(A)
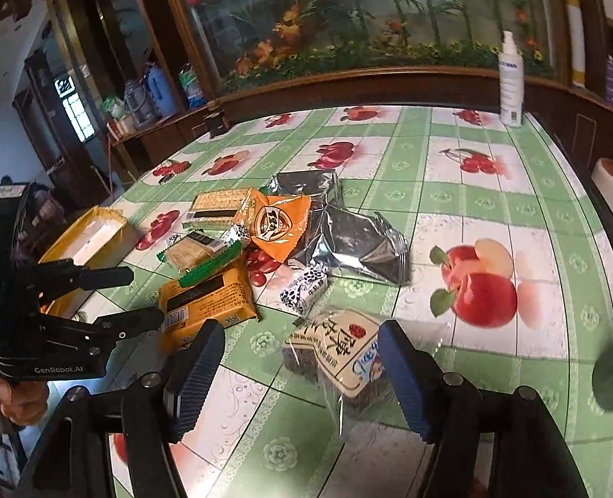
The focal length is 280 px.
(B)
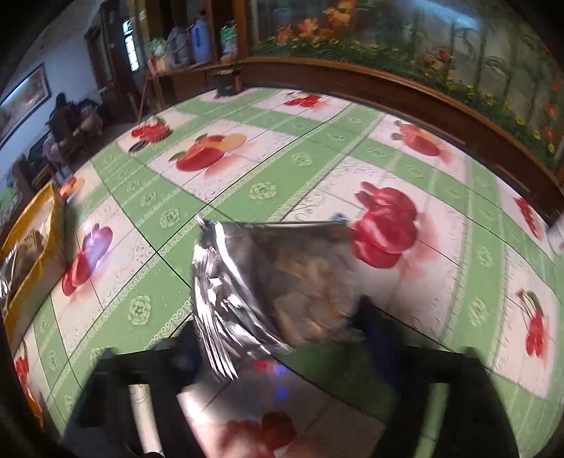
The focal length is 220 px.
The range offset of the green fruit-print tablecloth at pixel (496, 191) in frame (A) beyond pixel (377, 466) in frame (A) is 136mm.
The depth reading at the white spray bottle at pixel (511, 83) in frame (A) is 307mm.
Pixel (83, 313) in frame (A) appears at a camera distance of 273mm.
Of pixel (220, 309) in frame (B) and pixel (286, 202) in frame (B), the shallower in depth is pixel (220, 309) in frame (B).
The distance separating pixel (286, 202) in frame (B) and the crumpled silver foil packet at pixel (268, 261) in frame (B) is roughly 91mm.
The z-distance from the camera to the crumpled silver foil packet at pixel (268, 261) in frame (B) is 89mm.
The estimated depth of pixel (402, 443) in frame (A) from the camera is 122mm.
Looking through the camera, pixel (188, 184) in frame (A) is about 457mm away.
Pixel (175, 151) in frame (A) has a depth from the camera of 1516mm.
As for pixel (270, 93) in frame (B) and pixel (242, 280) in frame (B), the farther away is pixel (270, 93) in frame (B).
